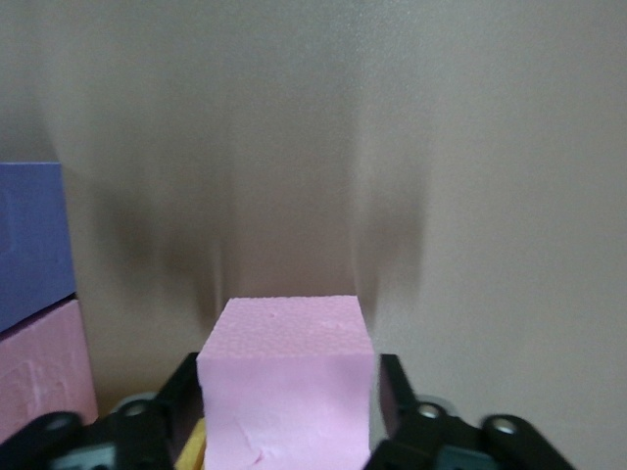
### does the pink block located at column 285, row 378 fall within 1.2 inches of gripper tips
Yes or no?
No.

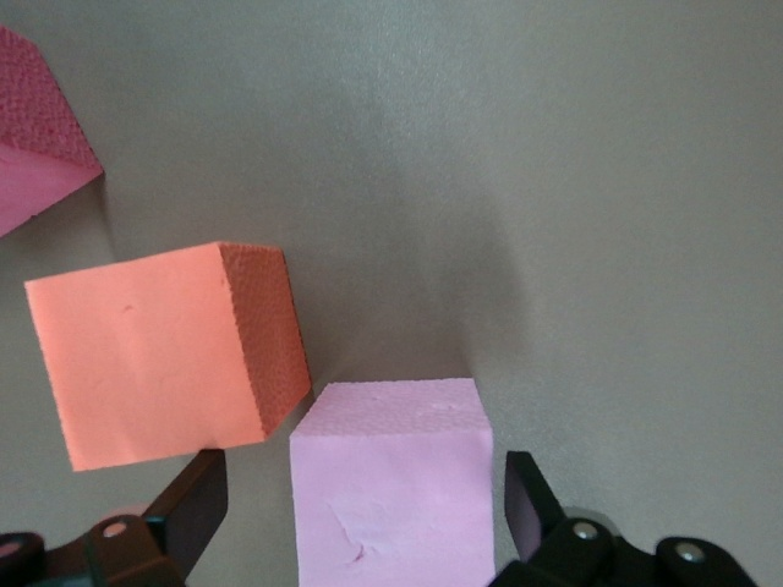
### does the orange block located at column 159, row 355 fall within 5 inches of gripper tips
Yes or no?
Yes.

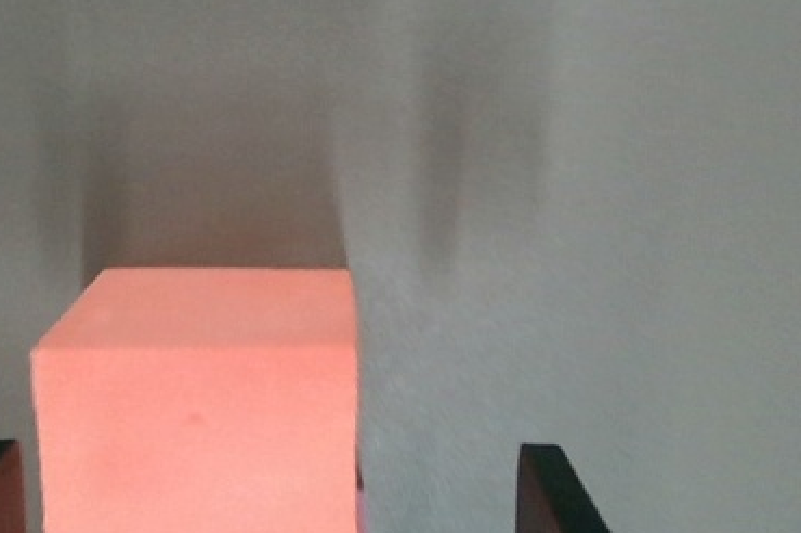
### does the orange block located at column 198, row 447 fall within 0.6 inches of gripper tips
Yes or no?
No.

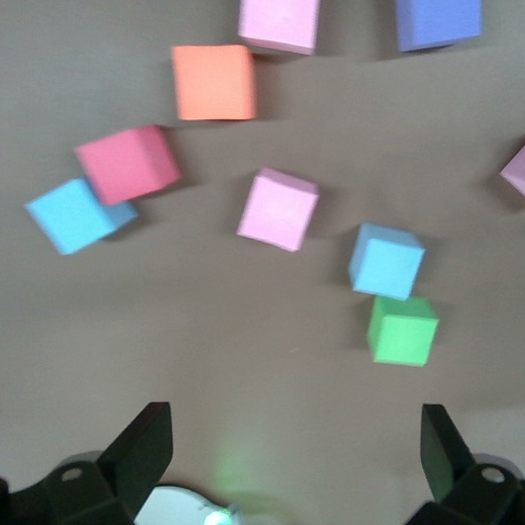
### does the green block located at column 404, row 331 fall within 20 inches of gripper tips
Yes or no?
Yes.

